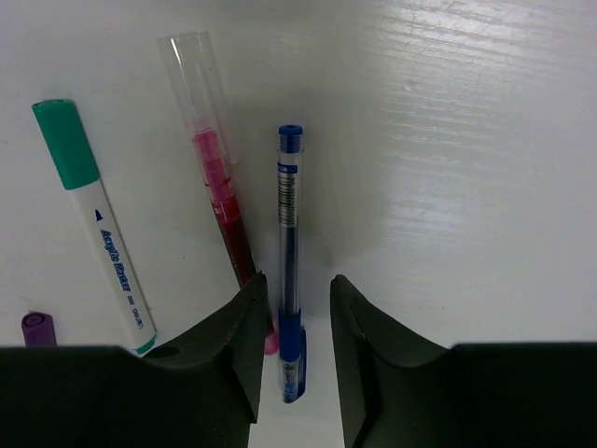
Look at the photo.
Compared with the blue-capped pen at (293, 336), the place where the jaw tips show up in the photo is higher.
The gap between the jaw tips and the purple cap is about 141 millimetres.
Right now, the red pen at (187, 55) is 91 millimetres from the gripper tips.
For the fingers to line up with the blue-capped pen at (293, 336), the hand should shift 3 millimetres to the left.
